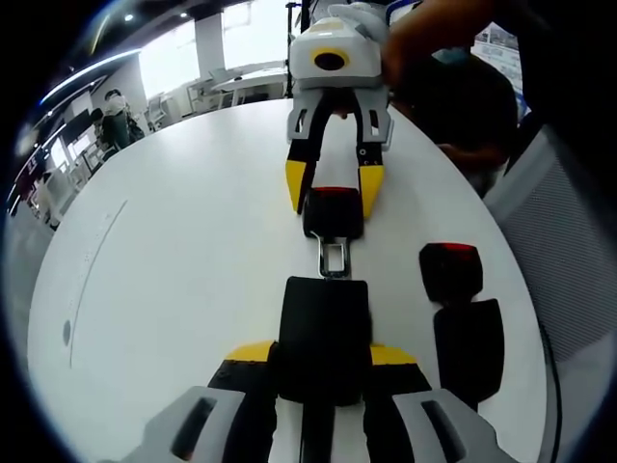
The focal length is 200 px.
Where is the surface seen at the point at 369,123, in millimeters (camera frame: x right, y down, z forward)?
(46, -109, 155)

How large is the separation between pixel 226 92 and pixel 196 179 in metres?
1.958

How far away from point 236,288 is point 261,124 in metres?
0.343

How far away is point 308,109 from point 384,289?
177 millimetres

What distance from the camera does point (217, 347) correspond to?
0.400ft

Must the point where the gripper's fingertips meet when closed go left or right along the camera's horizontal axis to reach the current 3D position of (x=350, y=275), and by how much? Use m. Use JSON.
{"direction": "right", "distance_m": 0.022}

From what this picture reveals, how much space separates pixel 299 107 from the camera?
16.7cm

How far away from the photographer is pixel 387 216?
195 millimetres

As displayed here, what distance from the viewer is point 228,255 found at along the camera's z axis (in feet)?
0.553

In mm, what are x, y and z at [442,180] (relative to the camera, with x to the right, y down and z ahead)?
(174, -92, 240)

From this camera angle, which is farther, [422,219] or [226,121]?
[226,121]

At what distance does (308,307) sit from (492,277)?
0.625 feet

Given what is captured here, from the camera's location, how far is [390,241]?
17.8 cm

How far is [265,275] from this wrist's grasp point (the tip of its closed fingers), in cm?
7.1

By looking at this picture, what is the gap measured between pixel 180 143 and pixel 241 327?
1.425 feet

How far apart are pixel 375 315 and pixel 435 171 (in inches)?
9.39

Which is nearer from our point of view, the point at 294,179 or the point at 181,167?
the point at 294,179

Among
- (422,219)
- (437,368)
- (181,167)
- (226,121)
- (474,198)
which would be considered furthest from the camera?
(226,121)

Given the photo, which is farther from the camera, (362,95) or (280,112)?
(280,112)

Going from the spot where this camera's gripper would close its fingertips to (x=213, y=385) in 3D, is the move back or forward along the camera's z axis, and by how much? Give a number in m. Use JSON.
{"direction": "back", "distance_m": 0.057}

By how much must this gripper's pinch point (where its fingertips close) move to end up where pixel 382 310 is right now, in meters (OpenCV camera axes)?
(0.044, -0.011, 0.026)

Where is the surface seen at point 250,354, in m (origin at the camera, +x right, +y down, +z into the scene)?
(-0.034, 0.053, 0.087)

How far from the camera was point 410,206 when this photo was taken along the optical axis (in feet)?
0.674

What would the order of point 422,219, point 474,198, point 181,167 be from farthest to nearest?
point 181,167 → point 474,198 → point 422,219

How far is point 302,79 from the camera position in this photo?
5.55 inches

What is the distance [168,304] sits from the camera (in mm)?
138

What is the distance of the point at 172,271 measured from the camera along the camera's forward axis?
15.7cm
